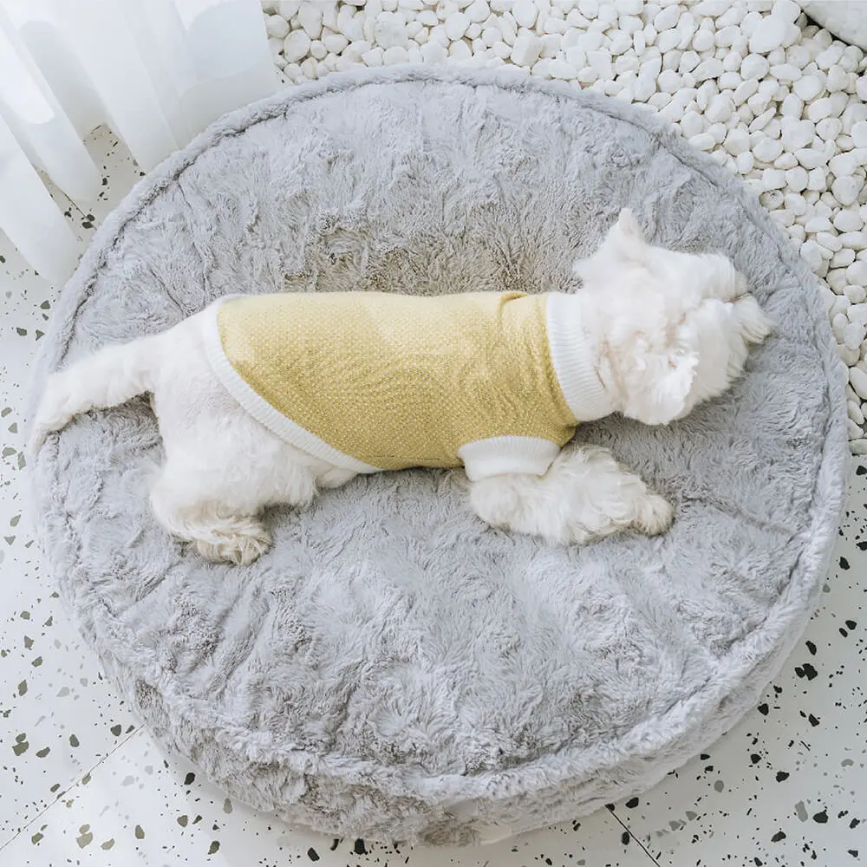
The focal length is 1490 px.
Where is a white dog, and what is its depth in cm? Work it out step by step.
Location: (573, 501)
Edges: (37, 444), (765, 335)
Apparent size = sqrt((765 - 37)**2 + (444 - 335)**2) = 736 px
True size ~ 55.7 cm
Depth = focal length * true size / apparent size = 1490 * 55.7 / 736 = 112.8 cm
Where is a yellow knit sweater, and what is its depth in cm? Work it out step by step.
Location: (405, 375)
Edges: (211, 355), (602, 400)
Apparent size = sqrt((602 - 211)**2 + (400 - 355)**2) = 394 px
True size ~ 29.6 cm
Depth = focal length * true size / apparent size = 1490 * 29.6 / 394 = 111.9 cm
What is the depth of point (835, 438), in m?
1.154
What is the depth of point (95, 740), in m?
1.230
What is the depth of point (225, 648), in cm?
111.5
